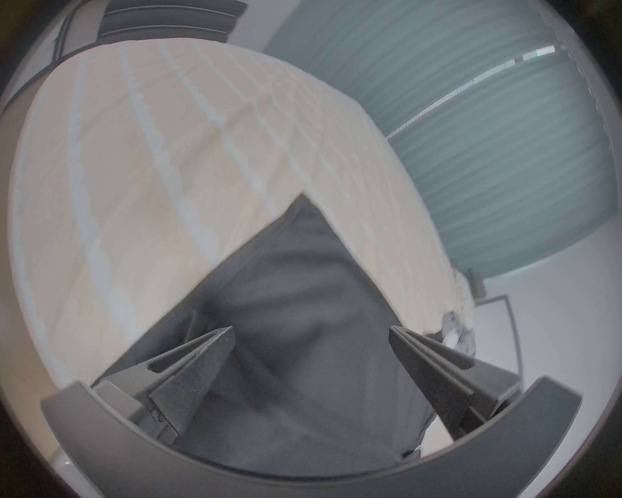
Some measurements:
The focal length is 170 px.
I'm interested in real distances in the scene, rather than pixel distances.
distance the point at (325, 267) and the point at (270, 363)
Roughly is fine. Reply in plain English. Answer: It comes to 11 centimetres.
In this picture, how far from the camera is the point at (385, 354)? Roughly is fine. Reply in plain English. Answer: About 20 centimetres.
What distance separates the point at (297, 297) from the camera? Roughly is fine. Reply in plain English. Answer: Estimated at 15 centimetres.
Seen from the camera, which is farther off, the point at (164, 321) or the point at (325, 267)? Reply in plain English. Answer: It's the point at (325, 267).
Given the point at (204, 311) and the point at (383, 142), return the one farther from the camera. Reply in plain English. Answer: The point at (383, 142), it's more distant.
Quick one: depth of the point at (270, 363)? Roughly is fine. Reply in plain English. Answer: The camera is 11 centimetres from the point at (270, 363).
